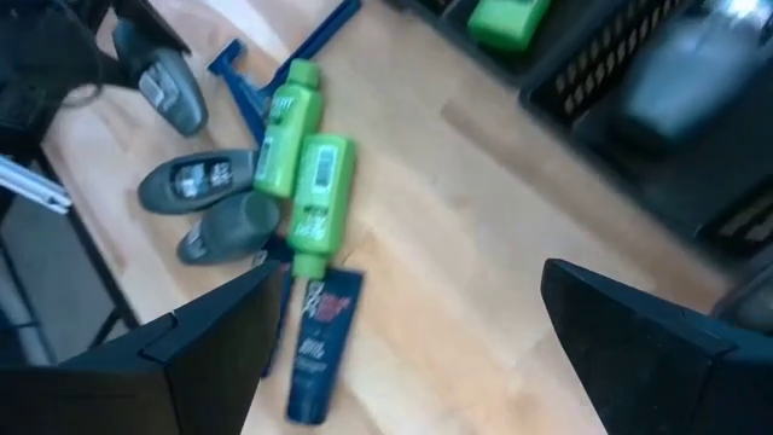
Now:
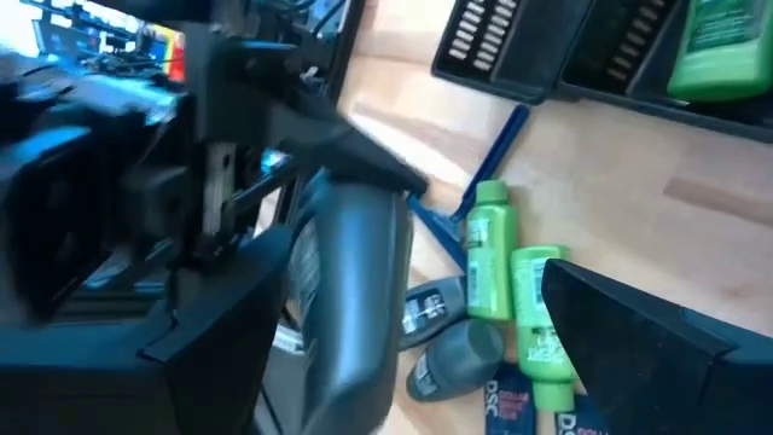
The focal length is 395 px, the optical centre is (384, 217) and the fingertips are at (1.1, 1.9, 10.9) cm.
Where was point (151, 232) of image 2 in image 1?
out of view
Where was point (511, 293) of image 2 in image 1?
[296, 172]
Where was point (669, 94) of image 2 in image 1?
[467, 29]
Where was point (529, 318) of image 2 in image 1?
[305, 197]
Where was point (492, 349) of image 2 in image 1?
[266, 221]
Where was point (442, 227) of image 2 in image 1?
[247, 97]
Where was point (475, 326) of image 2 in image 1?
[254, 199]
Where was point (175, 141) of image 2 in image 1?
out of view
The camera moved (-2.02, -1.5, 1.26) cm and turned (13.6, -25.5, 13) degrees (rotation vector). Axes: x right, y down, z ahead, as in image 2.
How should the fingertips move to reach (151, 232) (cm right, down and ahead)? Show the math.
In image 1: out of view, so can't triangulate
Depth ~ 12.6 cm
Right of the camera = (x - centre x) * depth / focal length = (151 - 384) * 12.6 / 395 = -7.4 cm
Down from the camera = (y - centre y) * depth / focal length = (232 - 217) * 12.6 / 395 = 0.5 cm
From the fingertips = (right, down, depth) - fingertips = (-7.4, 0.5, 12.6) - (1.1, 1.9, 10.9) = (-8.5, -1.4, 1.7) cm
Would closing now pinch that exact spot? no
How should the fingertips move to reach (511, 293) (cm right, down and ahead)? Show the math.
In image 1: (296, 172)
Lens distortion: small
Without the rotation = (296, 172) rotated by (-13.6, 25.5, -13) degrees = (477, 268)
Parallax in x = 477 - 511 = -34 px
Pixels from centre = 477 - 384 = 93 px
Depth = (focal length * move right - pixels from centre * move ahead) / parallax = (395 * (-2.02) - 93 * 1.26) / (-34) = (-797.9 - 117.18) / (-34) = -915.08 / (-34) = 26.9 cm
Right of the camera = (x - centre x) * depth / focal length = (511 - 384) * 26.9 / 395 = 8.6 cm
Down from the camera = (y - centre y) * depth / focal length = (293 - 217) * 26.9 / 395 = 5.2 cm
From the fingertips = (right, down, depth) - fingertips = (8.6, 5.2, 26.9) - (1.1, 1.9, 10.9) = (7.5, 3.3, 16.0) cm
Would closing now pinch that exact spot? no
